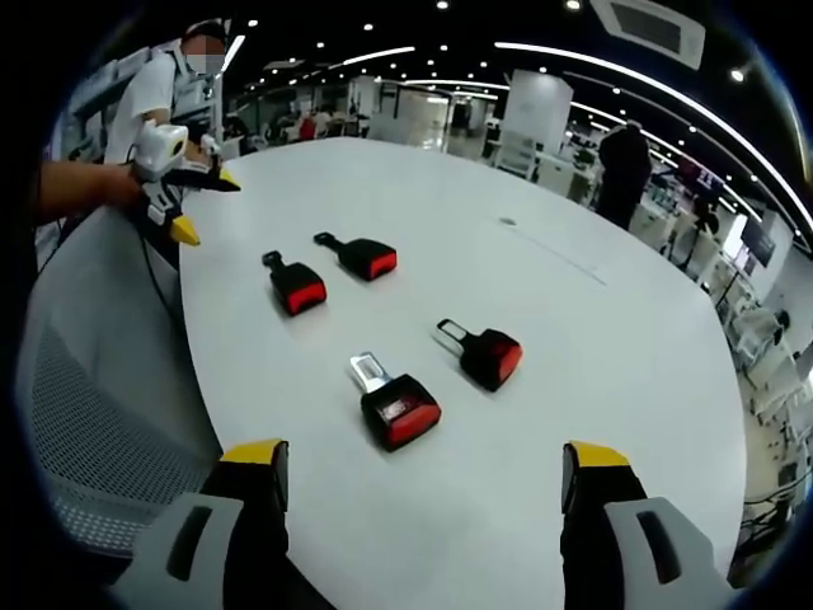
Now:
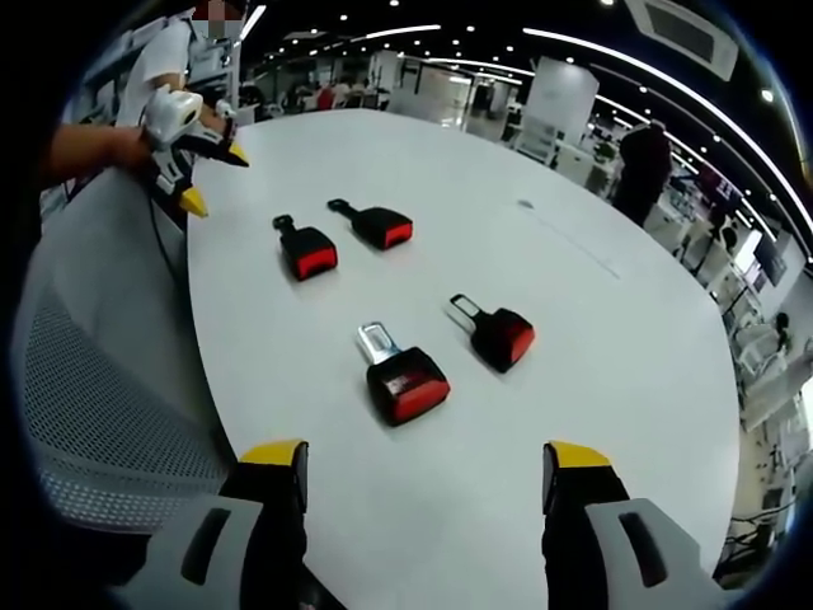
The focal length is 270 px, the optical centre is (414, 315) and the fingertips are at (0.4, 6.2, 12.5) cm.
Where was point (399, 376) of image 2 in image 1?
[392, 403]
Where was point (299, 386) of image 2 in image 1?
[296, 418]
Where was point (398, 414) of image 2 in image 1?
[393, 440]
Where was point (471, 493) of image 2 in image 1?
[472, 508]
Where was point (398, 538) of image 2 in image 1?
[401, 555]
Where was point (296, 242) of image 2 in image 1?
[286, 278]
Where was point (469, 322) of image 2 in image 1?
[457, 345]
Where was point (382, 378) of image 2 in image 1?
[376, 405]
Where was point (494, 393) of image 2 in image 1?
[486, 411]
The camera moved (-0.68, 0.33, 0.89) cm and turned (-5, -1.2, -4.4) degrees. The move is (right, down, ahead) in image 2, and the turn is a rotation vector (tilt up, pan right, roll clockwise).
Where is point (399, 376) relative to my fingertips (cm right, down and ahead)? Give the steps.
Match in image 1: (392, 403)
Lens distortion: small
With the camera's turn undone = (392, 403) rotated by (5, 1.2, 4.4) degrees = (393, 376)
Disparity in x = 393 - 399 = -6 px, too small to triangulate
Estimated depth: about 19.0 cm
Right of the camera = (x - centre x) * depth / focal length = (399 - 414) * 19.0 / 270 = -1.1 cm
Down from the camera = (y - centre y) * depth / focal length = (376 - 315) * 19.0 / 270 = 4.3 cm
From the fingertips = (right, down, depth) - fingertips = (-1.1, 4.3, 19.0) - (0.4, 6.2, 12.5) = (-1.5, -1.9, 6.5) cm
Is that point where the fingertips would close? no
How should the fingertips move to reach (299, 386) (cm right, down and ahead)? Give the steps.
Match in image 1: (296, 418)
Lens distortion: too large to triangulate
Estimated depth: about 19.8 cm
Right of the camera: about -9.3 cm
Down from the camera: about 5.8 cm
From the fingertips = (right, down, depth) - fingertips = (-9.3, 5.8, 19.8) - (0.4, 6.2, 12.5) = (-9.7, -0.4, 7.3) cm
Is that point where the fingertips would close? no
